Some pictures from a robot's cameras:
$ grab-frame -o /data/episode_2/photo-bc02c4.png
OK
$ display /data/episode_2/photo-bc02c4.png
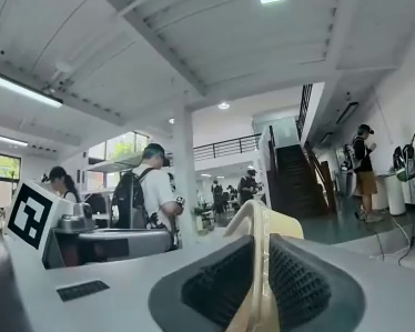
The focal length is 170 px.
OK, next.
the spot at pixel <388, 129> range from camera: 6.5 feet
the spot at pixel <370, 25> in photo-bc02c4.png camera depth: 3.3 feet
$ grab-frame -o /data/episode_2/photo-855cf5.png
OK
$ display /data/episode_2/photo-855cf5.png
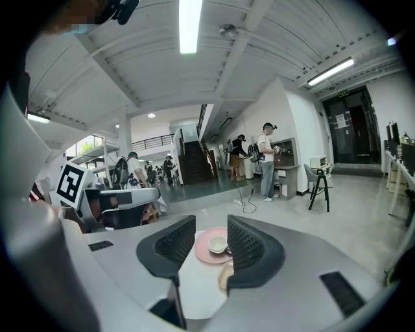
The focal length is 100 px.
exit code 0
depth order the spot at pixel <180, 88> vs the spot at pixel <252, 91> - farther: the spot at pixel <252, 91>
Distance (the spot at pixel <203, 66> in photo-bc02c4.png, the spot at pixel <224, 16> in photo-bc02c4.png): 2.9 feet
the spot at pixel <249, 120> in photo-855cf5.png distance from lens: 10.5 feet
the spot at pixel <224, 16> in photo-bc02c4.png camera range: 4.8 feet
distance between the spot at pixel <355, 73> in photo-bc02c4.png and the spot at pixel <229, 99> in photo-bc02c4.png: 7.9 feet
